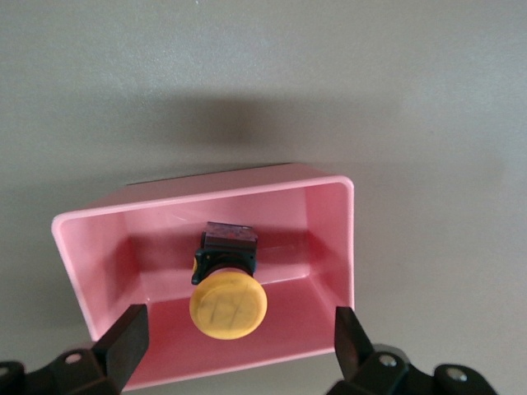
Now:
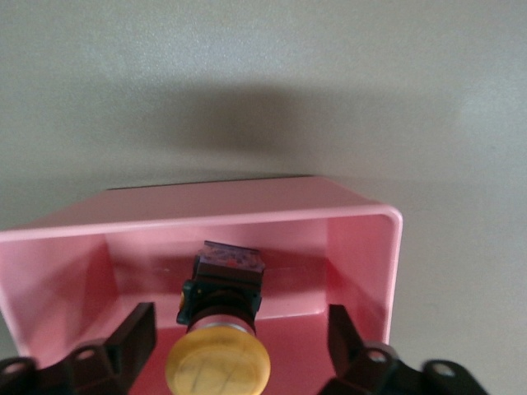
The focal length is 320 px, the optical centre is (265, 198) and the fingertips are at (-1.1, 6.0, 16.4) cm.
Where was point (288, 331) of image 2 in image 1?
[282, 293]
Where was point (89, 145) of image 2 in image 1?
[110, 150]
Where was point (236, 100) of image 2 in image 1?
[226, 107]
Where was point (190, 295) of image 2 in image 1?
[201, 260]
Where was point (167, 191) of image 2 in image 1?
[175, 181]
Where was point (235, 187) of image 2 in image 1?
[230, 174]
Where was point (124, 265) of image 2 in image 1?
[143, 246]
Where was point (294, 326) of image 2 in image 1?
[286, 288]
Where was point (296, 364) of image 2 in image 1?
[288, 315]
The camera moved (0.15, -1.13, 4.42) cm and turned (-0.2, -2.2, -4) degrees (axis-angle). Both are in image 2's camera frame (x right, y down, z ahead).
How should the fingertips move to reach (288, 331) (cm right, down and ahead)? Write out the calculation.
Match in image 1: (282, 293)
Lens distortion: small
Without the rotation = (282, 293) rotated by (0.2, 2.2, 4) degrees = (288, 293)
Disparity in y = 293 - 331 = -38 px
Pixels from centre = 293 - 198 = 95 px
Depth = (focal length * move down - pixels from centre * move ahead) / disparity = (320 * (-1.13) - 95 * 4.42) / (-38) = (-361.6 - 419.9) / (-38) = -781.5 / (-38) = 20.6 cm
Right of the camera = (x - centre x) * depth / focal length = (288 - 265) * 20.6 / 320 = 1.5 cm
Down from the camera = (y - centre y) * depth / focal length = (331 - 198) * 20.6 / 320 = 8.6 cm
From the fingertips = (right, down, depth) - fingertips = (1.5, 8.6, 20.6) - (-1.1, 6.0, 16.4) = (2.6, 2.6, 4.2) cm
Between the fingers? no
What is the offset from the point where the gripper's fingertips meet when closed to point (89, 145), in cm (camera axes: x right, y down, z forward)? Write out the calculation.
Match in image 1: (110, 150)
Lens distortion: small
Without the rotation = (110, 150) rotated by (0.2, 2.2, 4) degrees = (128, 140)
Disparity in x = 128 - 89 = 39 px
Pixels from centre = 128 - 265 = -137 px
Depth = (focal length * move right - pixels from centre * move ahead) / disparity = (320 * 0.15 - (-137) * 4.42) / 39 = (48 - (-605.54)) / 39 = 653.54 / 39 = 16.8 cm
Right of the camera ≈ -9.4 cm
Down from the camera ≈ -2.8 cm
From the fingertips = (right, down, depth) - fingertips = (-9.4, -2.8, 16.8) - (-1.1, 6.0, 16.4) = (-8.3, -8.8, 0.4) cm
Between the fingers? no
